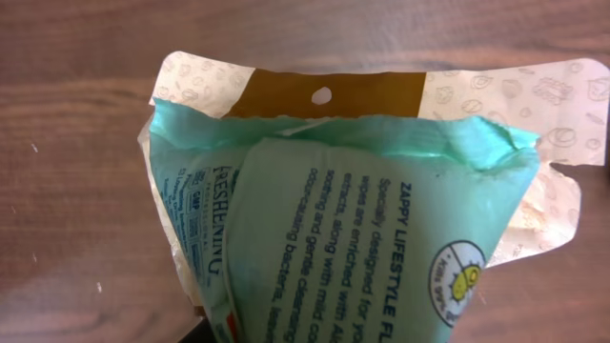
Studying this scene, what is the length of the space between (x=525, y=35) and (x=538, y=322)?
0.606 feet

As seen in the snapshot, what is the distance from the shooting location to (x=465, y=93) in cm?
17.9

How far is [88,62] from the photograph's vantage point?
19.6 cm

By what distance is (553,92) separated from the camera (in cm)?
17.2

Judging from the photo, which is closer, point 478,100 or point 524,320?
point 478,100

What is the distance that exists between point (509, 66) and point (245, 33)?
0.160 meters

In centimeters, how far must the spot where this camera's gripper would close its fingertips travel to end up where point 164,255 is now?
15.5

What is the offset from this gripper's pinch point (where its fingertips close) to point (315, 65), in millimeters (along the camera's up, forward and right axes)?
(99, 94, 7)

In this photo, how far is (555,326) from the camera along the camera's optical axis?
0.672 feet

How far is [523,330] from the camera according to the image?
0.207 meters

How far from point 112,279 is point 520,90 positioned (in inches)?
11.44

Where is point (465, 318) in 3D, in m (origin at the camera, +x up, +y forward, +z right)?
(-0.099, 0.208, 0.108)

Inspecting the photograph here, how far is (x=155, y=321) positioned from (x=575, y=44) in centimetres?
32.5

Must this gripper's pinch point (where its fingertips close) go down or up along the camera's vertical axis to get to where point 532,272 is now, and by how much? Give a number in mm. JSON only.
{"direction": "down", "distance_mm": 32}

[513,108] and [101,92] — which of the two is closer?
[513,108]

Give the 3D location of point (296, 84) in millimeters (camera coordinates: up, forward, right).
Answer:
(54, 189, -5)

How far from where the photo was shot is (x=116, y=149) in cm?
20.4

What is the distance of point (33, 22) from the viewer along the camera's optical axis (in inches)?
7.66

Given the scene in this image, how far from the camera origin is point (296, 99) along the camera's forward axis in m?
0.186

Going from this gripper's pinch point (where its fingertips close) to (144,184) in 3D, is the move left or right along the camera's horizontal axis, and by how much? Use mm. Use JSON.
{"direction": "left", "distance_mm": 107}

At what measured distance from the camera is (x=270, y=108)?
0.185 metres

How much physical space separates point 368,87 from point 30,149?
0.228 metres

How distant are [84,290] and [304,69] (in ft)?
0.720

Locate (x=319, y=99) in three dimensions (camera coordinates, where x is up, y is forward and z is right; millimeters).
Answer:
(44, 186, 8)

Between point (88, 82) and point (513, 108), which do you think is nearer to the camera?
point (513, 108)
